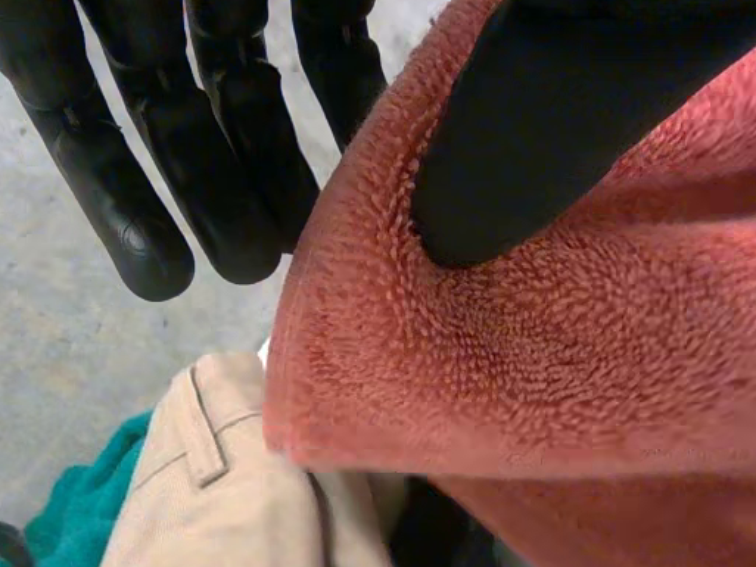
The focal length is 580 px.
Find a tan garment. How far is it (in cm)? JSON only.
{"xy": [232, 542], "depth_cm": 19.1}
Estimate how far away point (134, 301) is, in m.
0.590
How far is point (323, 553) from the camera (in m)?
0.192
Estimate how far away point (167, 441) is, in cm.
23.9
